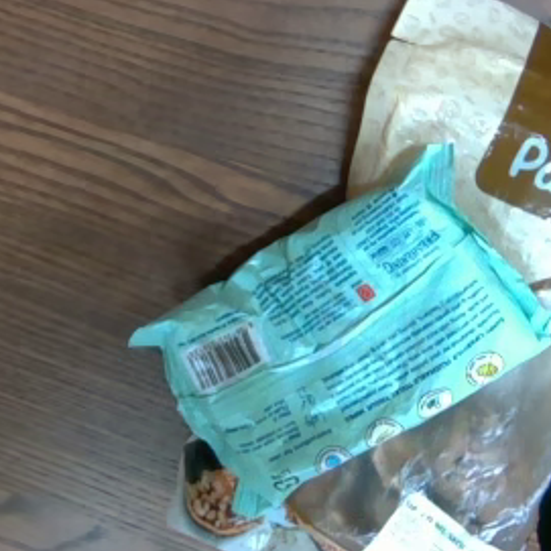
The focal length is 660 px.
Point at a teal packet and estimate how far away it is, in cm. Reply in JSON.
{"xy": [375, 316], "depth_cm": 21.4}
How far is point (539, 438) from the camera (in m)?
0.213
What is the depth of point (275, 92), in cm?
25.1
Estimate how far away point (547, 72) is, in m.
0.215
